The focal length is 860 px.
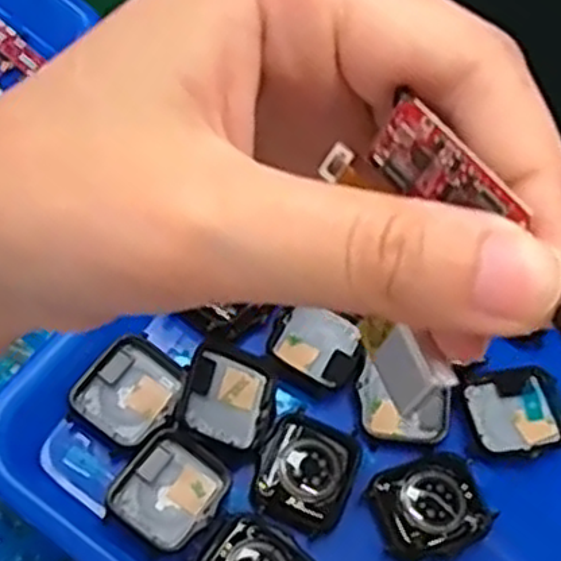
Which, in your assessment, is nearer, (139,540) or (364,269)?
(364,269)

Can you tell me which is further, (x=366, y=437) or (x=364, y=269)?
(x=366, y=437)

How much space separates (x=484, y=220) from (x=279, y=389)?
0.765 ft

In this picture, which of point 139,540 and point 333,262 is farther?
point 139,540

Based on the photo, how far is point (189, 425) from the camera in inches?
12.90

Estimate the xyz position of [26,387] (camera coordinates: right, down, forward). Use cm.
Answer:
(-9.6, 4.0, 31.6)

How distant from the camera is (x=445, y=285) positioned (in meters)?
0.125

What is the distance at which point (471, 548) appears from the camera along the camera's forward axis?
1.088ft

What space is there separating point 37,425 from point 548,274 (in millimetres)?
240

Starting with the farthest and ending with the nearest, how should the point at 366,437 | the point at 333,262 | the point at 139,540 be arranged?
the point at 366,437, the point at 139,540, the point at 333,262

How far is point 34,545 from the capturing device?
322mm

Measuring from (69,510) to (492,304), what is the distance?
230 millimetres

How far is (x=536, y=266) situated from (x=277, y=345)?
0.236m

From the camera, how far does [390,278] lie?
0.122 meters

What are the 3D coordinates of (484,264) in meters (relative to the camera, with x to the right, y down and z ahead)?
(0.029, -0.002, 0.125)

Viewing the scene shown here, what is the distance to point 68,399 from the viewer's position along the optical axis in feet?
1.079

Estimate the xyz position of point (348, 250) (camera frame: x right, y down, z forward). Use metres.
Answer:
(0.009, -0.004, 0.121)

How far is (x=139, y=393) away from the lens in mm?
344

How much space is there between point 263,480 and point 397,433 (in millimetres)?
60

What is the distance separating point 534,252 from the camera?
0.126 metres

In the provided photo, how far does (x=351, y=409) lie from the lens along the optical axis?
0.347 m

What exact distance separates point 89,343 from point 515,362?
17.6cm

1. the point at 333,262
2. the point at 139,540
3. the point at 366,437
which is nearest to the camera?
the point at 333,262
